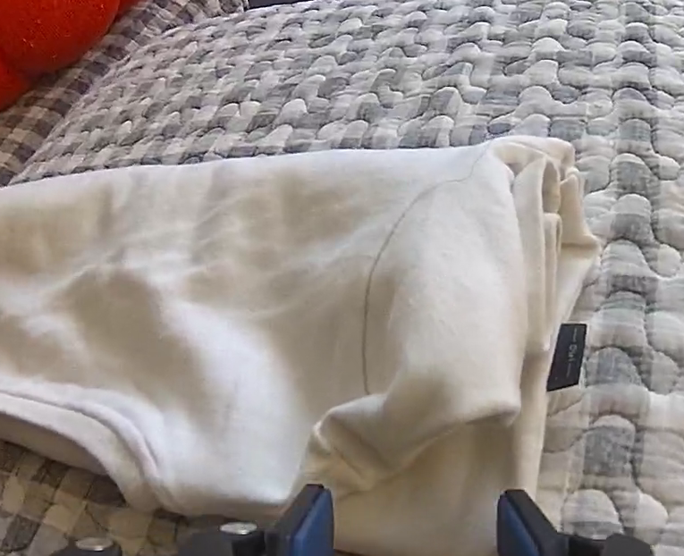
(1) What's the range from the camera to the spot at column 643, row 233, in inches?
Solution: 9.1 inches
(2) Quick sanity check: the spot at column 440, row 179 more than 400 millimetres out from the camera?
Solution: Nope
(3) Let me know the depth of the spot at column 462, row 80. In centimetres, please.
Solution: 33.7 centimetres
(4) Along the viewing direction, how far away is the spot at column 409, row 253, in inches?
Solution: 7.6 inches
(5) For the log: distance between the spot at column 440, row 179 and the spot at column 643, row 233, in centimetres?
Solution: 8.3 centimetres
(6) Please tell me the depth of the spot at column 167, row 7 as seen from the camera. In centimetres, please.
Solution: 68.5 centimetres
